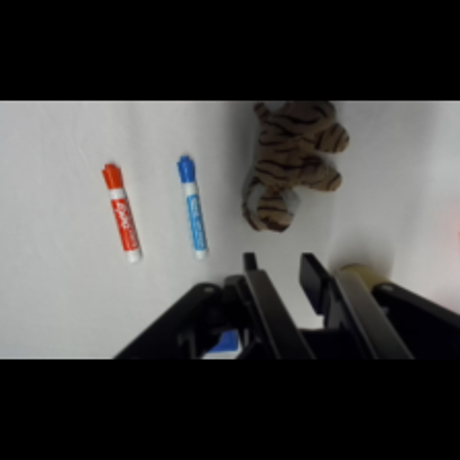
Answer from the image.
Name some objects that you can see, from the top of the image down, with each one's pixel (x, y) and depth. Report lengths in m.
1. tiger plush toy: [286, 159]; 0.240 m
2. blue marker: [185, 167]; 0.285 m
3. red marker: [111, 175]; 0.296 m

